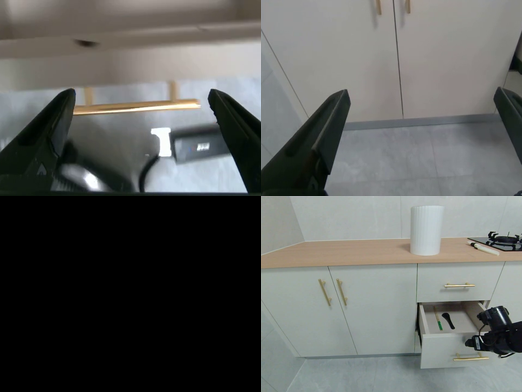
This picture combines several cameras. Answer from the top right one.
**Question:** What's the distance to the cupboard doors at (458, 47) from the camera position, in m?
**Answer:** About 0.655 m

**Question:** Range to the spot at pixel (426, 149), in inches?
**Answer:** About 35.1 in

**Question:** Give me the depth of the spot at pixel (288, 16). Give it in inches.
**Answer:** About 23.5 in

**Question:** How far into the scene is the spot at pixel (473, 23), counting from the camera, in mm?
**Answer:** About 599 mm

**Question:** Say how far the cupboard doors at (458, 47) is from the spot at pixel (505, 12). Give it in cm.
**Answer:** About 17.3 cm

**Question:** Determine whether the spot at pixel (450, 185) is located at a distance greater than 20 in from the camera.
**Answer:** Yes

